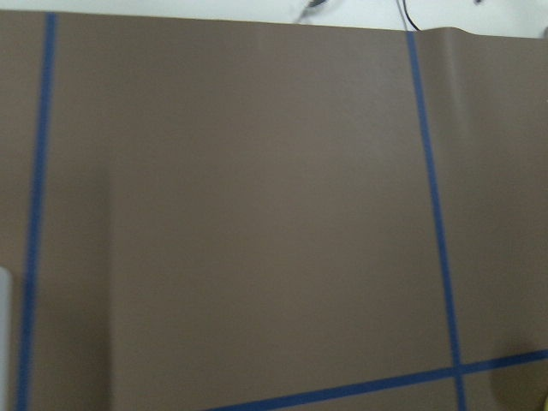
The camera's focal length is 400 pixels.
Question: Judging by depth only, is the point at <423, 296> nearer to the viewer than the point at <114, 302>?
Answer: No

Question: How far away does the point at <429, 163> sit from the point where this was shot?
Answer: 0.416 meters

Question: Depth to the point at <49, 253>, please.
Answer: 0.316 meters

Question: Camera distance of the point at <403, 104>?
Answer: 0.420 meters

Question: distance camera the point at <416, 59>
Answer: 0.434 meters

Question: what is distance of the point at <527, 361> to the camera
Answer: 0.404 meters

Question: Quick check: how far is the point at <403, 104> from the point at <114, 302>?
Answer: 0.339 meters

